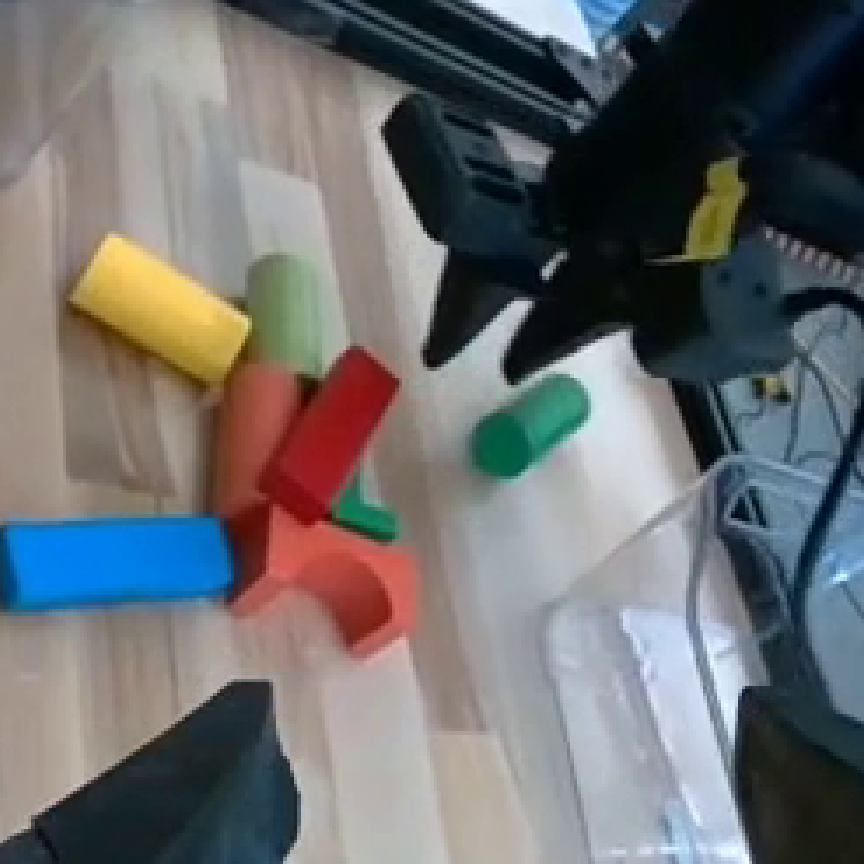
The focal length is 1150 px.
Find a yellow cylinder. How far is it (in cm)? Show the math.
Pixel: (134, 292)
Edge pixels: (87, 265), (234, 353)
Size in pixels = sqrt((234 - 87)^2 + (353 - 265)^2) = 171 px
True size: about 5.9 cm
Distance from the camera = focal length * true size / size in pixels = 1150 * 5.9 / 171 = 39.7 cm
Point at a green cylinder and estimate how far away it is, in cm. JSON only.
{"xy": [515, 438], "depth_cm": 49.6}
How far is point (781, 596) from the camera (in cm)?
59.2
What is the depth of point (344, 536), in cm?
40.1
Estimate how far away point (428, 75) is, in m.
0.626
